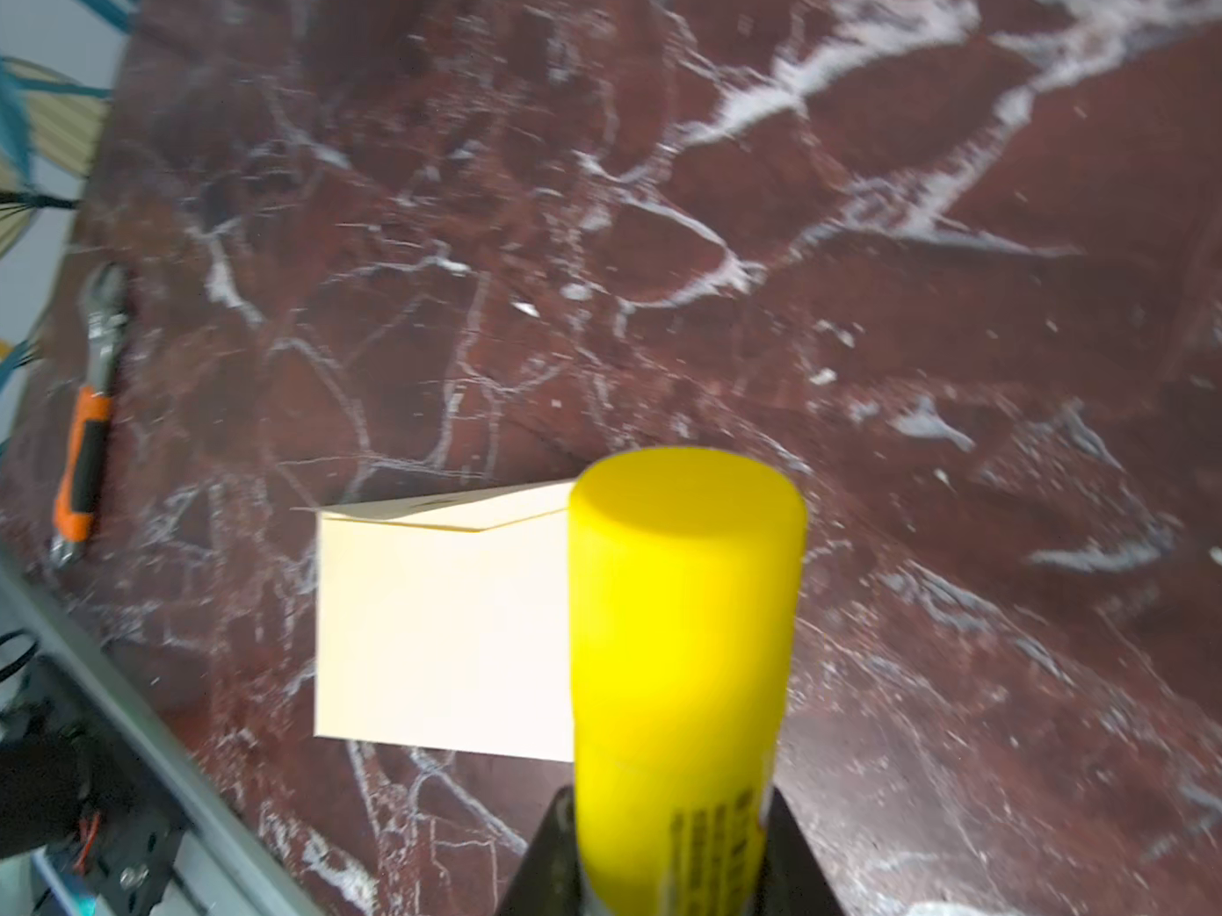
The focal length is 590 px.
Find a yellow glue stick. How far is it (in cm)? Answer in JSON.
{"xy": [685, 520], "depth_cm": 5.7}
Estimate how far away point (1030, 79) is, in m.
0.200
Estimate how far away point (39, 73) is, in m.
0.476
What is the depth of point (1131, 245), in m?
0.184
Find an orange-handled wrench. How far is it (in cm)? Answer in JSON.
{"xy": [105, 285], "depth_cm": 42.5}
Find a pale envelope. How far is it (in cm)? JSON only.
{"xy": [444, 619], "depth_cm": 28.0}
